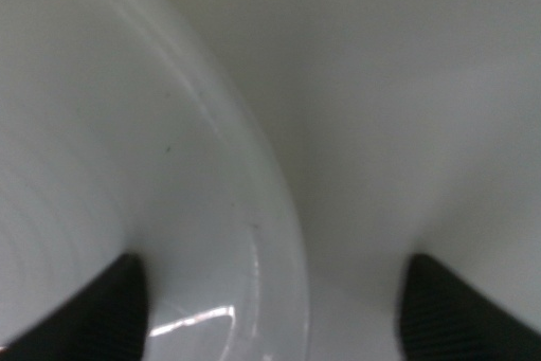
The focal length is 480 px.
(1) Looking at this frame, should the TCP go left to align with the white bowl at pixel (34, 192)?
Solution: Yes.
(2) How far away does the white bowl at pixel (34, 192) sit from the point where this was shot? A rough figure will do. Reply in plain English.
Solution: It's 4 inches away.
(3) Should the arm shift up or down, in the image from its camera, to be aimed at the white bowl at pixel (34, 192)? Reply in plain English.
Solution: The gripper should go up.
